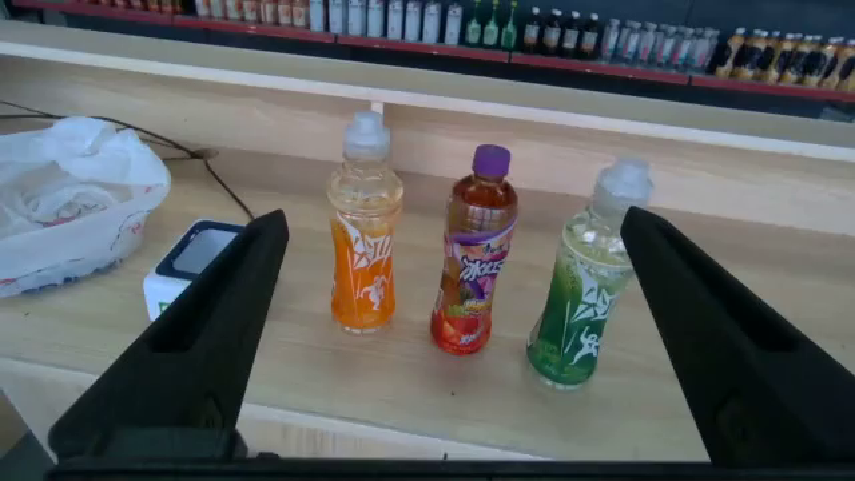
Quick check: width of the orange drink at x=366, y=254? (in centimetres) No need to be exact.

5

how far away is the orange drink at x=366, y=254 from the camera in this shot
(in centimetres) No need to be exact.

38

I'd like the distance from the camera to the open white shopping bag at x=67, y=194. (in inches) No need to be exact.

23

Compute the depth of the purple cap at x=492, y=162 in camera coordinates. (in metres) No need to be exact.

0.27

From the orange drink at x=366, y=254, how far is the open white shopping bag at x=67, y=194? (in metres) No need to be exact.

0.48

